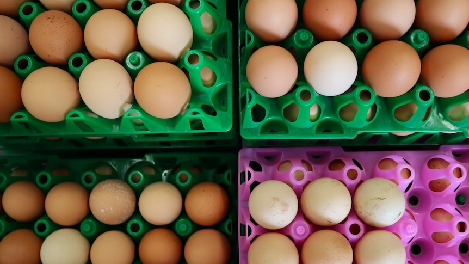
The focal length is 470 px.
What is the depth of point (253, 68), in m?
0.344
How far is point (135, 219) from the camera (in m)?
0.398
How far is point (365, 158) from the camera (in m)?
0.398
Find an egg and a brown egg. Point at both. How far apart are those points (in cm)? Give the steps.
Egg: pixel (106, 88), depth ≈ 34.2 cm
Brown egg: pixel (50, 94), depth ≈ 34.8 cm
Gap in the image plane ≈ 4.4 cm
Depth gap = 34.8 - 34.2 = 0.6 cm
Total distance = sqrt(gap in the image plane^2 + depth gap^2) = sqrt(4.4^2 + 0.6^2) = 4.4 cm
